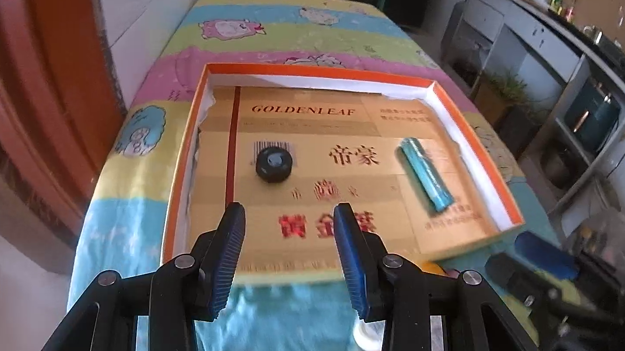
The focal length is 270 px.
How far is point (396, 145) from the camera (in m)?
0.27
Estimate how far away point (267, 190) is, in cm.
21.4
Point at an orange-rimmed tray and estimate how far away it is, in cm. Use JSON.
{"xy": [318, 71], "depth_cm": 31.3}
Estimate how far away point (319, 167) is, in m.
0.23
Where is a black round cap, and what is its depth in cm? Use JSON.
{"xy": [273, 164], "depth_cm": 21.6}
